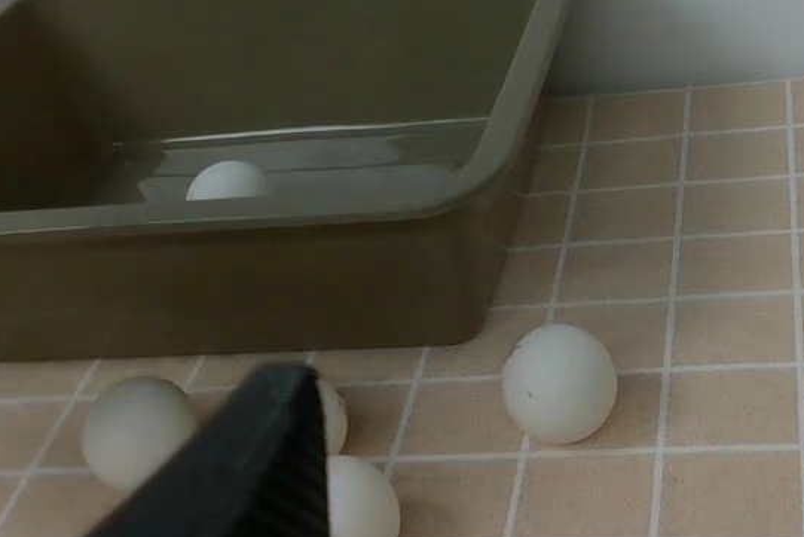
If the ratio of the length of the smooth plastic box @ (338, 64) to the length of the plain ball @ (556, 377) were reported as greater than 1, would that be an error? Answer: no
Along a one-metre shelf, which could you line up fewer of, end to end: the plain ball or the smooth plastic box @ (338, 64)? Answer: the smooth plastic box
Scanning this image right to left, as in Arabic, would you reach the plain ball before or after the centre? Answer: before
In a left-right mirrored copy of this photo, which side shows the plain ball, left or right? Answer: left
